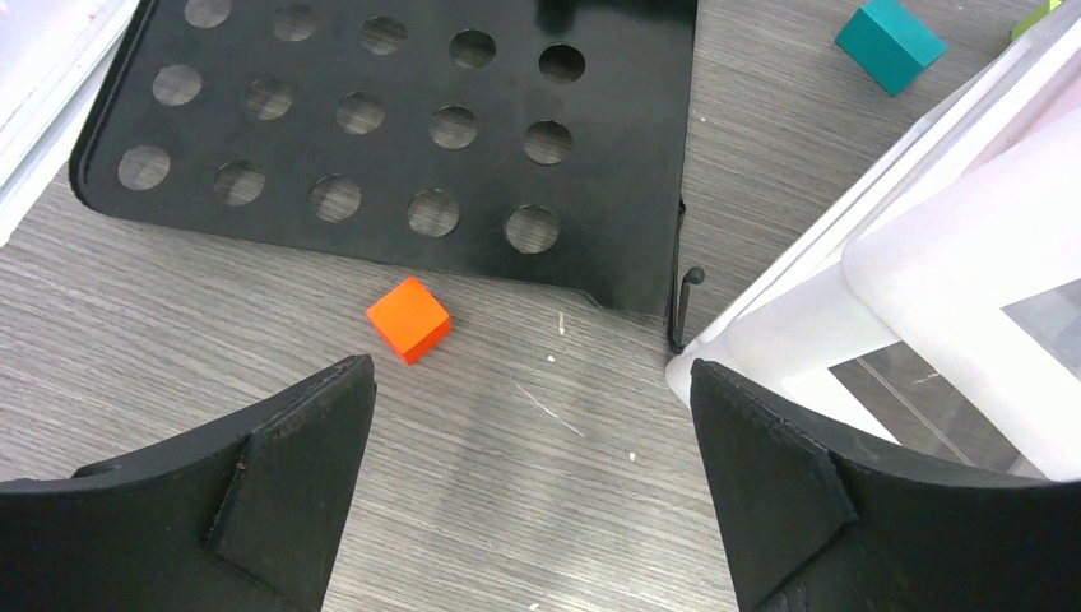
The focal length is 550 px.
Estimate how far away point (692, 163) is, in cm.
29.0
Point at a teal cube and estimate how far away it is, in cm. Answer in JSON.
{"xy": [887, 38], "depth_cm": 30.5}
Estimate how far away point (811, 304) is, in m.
0.152
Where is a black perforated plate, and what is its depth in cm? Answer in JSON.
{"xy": [557, 69], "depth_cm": 29.5}
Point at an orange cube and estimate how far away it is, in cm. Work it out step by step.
Location: (407, 315)
Edges: (386, 339), (435, 298)
Apparent size = sqrt((435 - 386)^2 + (339 - 298)^2) = 64 px
Real size ≈ 2.5 cm
Depth = focal length * real size / apparent size = 550 * 2.5 / 64 = 21.5 cm
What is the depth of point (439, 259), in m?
0.251
